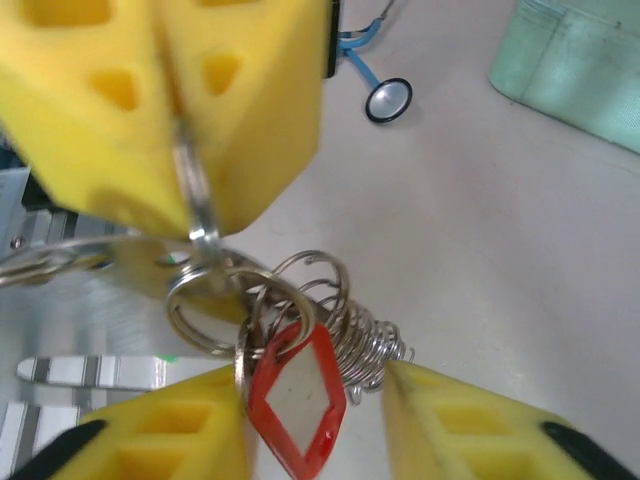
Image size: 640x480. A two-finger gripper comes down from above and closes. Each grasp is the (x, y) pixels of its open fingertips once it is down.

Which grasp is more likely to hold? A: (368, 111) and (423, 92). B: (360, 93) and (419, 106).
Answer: B

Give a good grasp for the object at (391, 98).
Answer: [[360, 99], [415, 113]]

